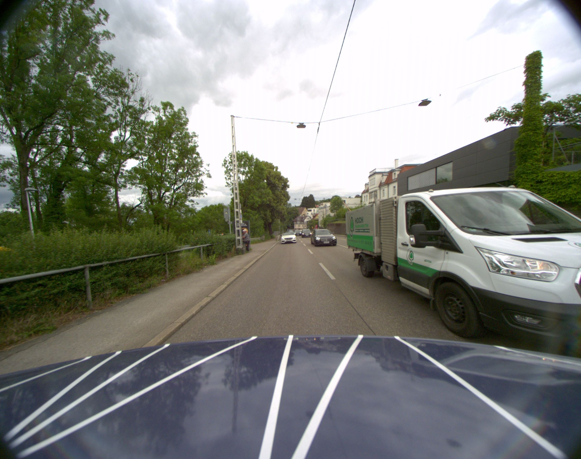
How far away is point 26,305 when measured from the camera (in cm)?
310

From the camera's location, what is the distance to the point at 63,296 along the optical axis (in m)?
3.67

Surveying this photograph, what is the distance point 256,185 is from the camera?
38117 mm

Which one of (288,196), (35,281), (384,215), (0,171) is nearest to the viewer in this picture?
(35,281)

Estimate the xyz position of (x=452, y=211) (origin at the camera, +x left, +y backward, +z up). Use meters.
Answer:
(-3.65, -4.62, 0.40)

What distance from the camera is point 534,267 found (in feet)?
9.22

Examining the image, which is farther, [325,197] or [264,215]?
[325,197]

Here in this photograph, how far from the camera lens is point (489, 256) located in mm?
2921

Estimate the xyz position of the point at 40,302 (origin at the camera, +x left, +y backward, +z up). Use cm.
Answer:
(408, -337, -120)

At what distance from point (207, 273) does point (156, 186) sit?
2226cm

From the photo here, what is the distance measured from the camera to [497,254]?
2955 mm

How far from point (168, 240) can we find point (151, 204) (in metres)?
22.4

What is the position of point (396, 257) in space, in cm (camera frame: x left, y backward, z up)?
(-218, -422, -57)

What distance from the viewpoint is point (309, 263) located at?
9.93 m

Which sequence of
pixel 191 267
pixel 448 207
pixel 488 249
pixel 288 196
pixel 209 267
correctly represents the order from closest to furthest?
pixel 488 249 < pixel 448 207 < pixel 191 267 < pixel 209 267 < pixel 288 196

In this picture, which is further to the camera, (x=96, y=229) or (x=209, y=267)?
(x=96, y=229)

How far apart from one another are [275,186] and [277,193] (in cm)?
387

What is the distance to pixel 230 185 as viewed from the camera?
31484 mm

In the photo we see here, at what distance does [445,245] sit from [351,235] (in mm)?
3700

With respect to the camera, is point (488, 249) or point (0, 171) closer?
point (488, 249)

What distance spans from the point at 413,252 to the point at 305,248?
13.8 metres

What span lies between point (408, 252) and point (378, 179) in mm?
49348

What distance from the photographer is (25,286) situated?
3135 millimetres
